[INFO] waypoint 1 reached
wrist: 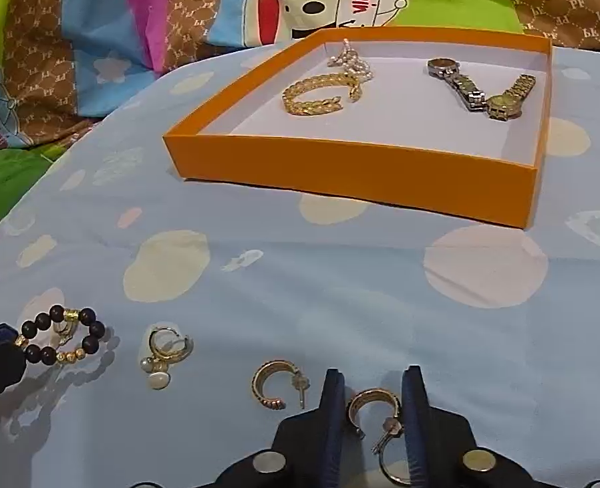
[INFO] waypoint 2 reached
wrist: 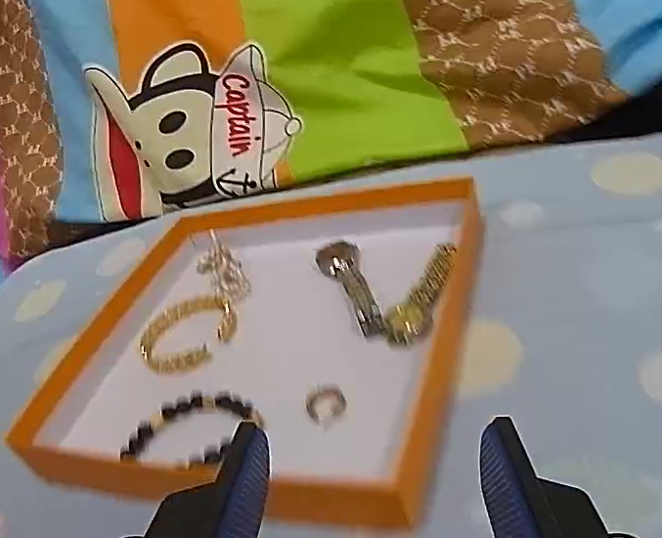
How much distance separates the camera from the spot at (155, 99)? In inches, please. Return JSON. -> {"answer_in": 21.3}
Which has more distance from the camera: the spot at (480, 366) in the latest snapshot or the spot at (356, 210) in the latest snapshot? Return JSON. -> {"answer": "spot at (356, 210) in the latest snapshot"}
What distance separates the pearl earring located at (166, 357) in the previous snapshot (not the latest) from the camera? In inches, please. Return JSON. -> {"answer_in": 6.3}
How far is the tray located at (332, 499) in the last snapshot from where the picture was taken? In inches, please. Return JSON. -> {"answer_in": 7.7}
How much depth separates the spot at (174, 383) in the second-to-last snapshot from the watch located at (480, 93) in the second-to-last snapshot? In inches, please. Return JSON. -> {"answer_in": 3.4}
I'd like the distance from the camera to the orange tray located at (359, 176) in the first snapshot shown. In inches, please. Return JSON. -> {"answer_in": 7.3}
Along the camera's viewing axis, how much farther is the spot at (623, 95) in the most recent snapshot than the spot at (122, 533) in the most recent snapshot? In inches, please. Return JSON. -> {"answer_in": 6.6}
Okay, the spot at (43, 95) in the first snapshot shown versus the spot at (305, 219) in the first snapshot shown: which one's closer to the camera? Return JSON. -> {"answer": "spot at (305, 219) in the first snapshot shown"}
